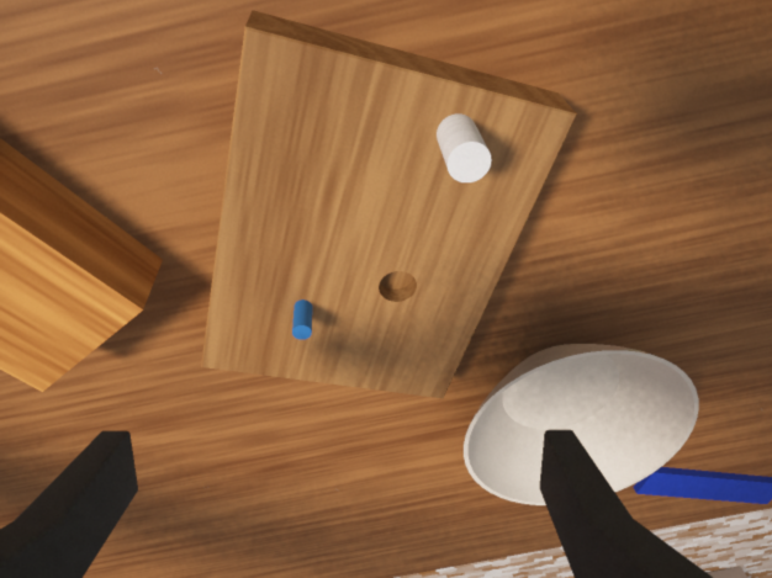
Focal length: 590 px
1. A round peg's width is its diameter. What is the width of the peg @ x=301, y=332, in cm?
~0.6 cm
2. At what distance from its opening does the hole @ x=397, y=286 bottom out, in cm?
~0.6 cm
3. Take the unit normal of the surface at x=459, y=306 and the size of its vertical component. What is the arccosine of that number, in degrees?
~0°
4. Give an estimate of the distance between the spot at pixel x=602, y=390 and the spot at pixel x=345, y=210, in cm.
~14.0 cm
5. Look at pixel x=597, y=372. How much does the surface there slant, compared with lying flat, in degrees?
~0°
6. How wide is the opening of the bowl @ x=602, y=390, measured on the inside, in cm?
~8.5 cm
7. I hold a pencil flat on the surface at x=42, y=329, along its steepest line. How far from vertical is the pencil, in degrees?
~90°
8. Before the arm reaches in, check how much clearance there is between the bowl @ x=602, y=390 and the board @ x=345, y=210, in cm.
~1.3 cm
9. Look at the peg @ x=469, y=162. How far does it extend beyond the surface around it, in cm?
~1.8 cm
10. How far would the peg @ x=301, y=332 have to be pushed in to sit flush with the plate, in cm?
~1.2 cm
